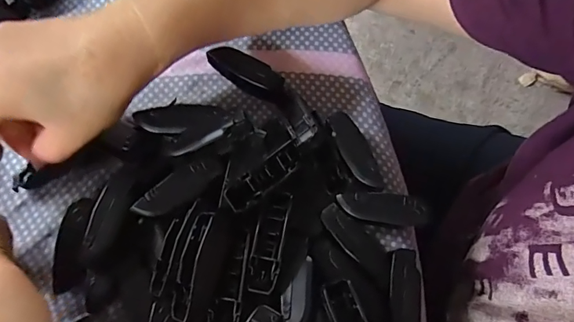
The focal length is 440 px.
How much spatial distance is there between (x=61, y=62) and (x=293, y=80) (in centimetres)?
14.4

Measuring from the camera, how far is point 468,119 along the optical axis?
1.14 metres

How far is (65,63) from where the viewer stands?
0.702ft

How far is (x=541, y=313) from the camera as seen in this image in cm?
26.6

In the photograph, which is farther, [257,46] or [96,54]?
[257,46]

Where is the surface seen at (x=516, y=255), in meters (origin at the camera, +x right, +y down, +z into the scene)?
(0.147, 0.060, 0.280)

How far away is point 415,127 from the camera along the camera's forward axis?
0.58 meters

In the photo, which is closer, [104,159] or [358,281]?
[358,281]

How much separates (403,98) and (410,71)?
0.261 ft

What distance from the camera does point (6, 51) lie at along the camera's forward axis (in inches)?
8.43

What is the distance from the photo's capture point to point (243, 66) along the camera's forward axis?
0.29m

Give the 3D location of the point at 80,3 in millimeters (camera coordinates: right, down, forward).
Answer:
(-156, -119, 330)

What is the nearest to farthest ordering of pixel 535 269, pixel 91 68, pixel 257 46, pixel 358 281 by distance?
pixel 91 68
pixel 358 281
pixel 535 269
pixel 257 46

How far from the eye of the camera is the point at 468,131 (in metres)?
0.56

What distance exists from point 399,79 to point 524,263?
0.97 metres

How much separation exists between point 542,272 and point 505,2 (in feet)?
0.52

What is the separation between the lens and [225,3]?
0.811 feet

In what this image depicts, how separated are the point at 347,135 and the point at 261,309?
0.379 ft

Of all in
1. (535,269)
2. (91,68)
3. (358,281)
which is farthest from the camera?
(535,269)

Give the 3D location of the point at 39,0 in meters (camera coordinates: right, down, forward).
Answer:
(-0.182, -0.118, 0.321)

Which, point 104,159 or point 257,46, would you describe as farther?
point 257,46

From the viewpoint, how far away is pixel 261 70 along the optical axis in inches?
11.28
